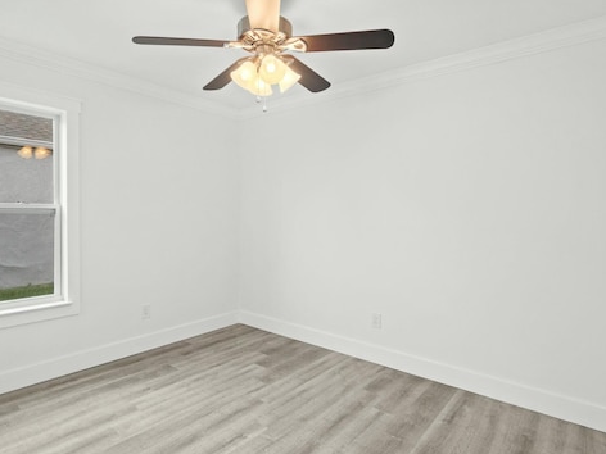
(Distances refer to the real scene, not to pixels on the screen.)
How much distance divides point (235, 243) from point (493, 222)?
2.74 m

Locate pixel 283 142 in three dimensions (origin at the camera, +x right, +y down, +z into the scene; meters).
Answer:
(-0.22, -0.91, 4.14)

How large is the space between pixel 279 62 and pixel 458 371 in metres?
2.61

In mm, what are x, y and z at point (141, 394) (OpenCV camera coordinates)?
(-1179, 1219, 2803)

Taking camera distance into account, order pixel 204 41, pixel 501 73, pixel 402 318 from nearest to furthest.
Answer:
pixel 204 41 → pixel 501 73 → pixel 402 318

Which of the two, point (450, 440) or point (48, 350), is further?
point (48, 350)

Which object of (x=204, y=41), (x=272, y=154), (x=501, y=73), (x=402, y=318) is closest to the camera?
(x=204, y=41)

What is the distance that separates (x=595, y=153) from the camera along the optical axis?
254cm

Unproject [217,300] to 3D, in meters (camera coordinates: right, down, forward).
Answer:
(-0.97, 0.83, 4.36)

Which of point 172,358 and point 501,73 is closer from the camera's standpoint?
point 501,73

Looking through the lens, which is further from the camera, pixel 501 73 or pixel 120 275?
pixel 120 275

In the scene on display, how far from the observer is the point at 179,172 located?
3882 millimetres

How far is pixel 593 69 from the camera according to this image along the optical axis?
2.53 meters

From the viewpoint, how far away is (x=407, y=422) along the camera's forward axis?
2.56 m

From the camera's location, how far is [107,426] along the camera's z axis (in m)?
2.37

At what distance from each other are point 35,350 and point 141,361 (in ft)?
2.74

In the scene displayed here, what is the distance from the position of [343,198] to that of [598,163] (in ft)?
6.20

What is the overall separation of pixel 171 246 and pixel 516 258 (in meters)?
3.01

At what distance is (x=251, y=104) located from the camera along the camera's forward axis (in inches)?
167

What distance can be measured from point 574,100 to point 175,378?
3.47 m

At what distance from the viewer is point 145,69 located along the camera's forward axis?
3227 millimetres

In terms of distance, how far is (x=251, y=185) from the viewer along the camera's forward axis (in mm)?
4452

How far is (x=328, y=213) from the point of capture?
12.5 feet
